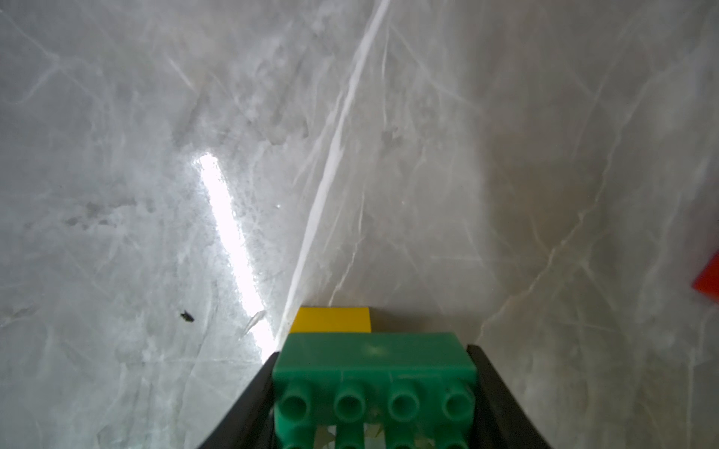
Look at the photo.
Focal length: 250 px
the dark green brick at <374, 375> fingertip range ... 1.0 inches
